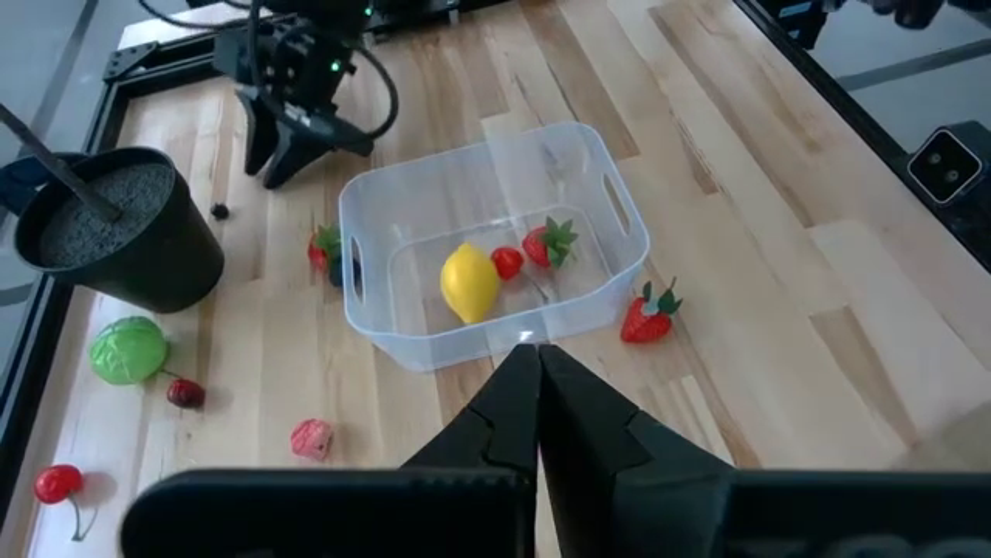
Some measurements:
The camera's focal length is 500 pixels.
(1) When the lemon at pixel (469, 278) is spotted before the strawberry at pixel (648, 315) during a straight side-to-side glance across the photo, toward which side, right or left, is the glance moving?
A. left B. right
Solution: B
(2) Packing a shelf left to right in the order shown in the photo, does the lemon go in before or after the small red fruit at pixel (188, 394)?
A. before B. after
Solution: B
